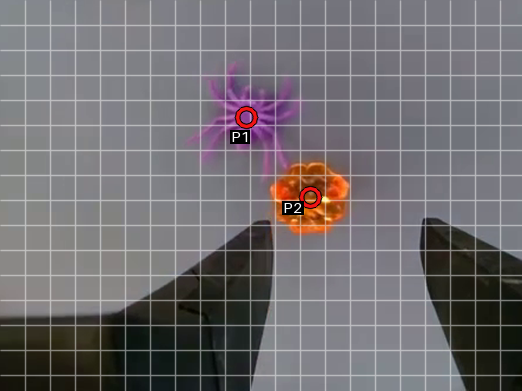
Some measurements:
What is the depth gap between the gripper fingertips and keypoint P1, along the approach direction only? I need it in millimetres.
16

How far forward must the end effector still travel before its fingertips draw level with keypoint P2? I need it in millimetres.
12

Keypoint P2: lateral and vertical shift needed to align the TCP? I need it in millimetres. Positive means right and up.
(-10, 9)

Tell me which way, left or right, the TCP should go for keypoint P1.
left

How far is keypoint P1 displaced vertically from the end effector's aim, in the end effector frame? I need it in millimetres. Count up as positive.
33

